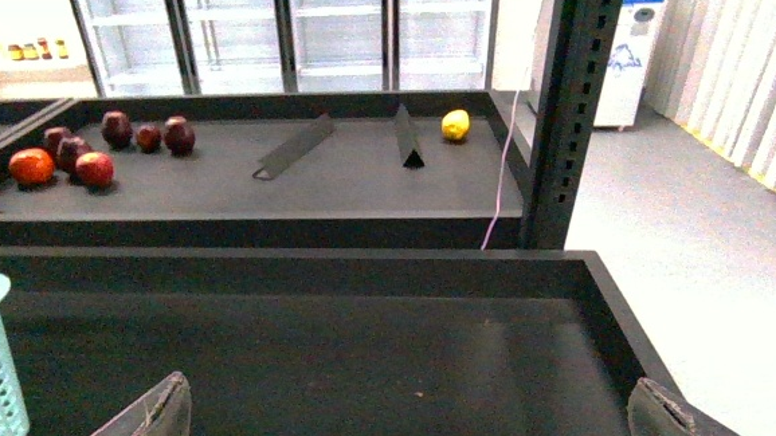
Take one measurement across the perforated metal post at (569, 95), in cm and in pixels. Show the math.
Actual size ≈ 7.0 cm
Opposite edges: (543, 89), (598, 102)
Size in the image = √((598 − 543)² + (102 − 89)²) = 57 px
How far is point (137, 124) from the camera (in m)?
1.531
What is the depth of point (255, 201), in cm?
108.5
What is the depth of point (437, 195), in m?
1.086
